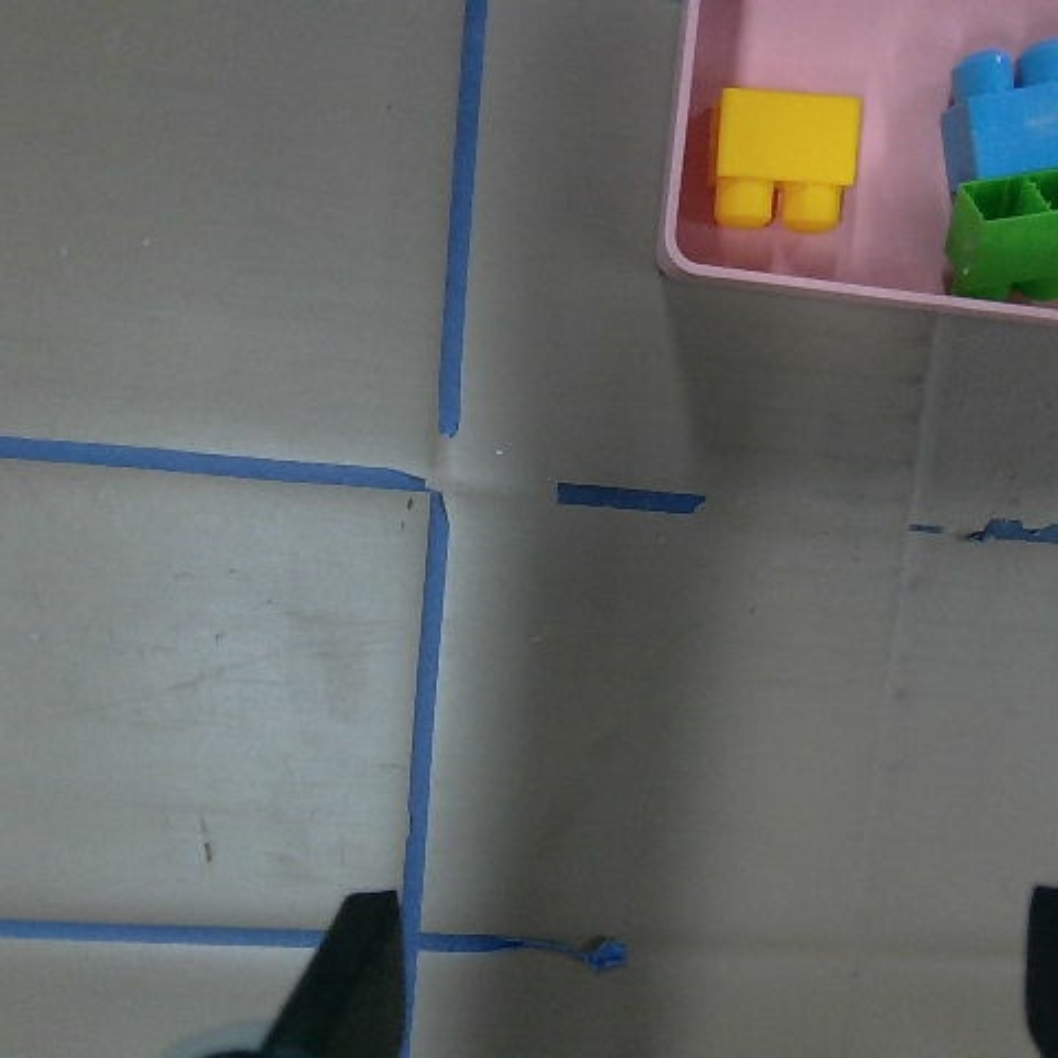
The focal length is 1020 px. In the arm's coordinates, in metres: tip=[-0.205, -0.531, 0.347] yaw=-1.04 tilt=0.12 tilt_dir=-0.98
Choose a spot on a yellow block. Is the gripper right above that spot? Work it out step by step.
Yellow block: at (779, 142)
Spot straight below the gripper: (589, 575)
Gap right in the image ≈ 0.089 m
Gap up in the image ≈ 0.198 m
Image right, in the arm's axes = (cos(yaw), sin(yaw)) = (cos(-1.04), sin(-1.04)) = (0.506, -0.862)
Image up, in the arm's axes = (-sin(yaw), cos(yaw)) = (0.862, 0.506)
Move = gap right · image right + gap up · image up = 0.089 · (0.506, -0.862) + 0.198 · (0.862, 0.506) = (0.216, 0.023) m
Goal = tip + move = (-0.205, -0.531) + (0.216, 0.023) = (0.011, -0.508) m
Distance to move = √(0.216² + 0.023²) = 0.217 m
Lined up (within 0.02 m)? 0.217 ≥ 0.02, so no
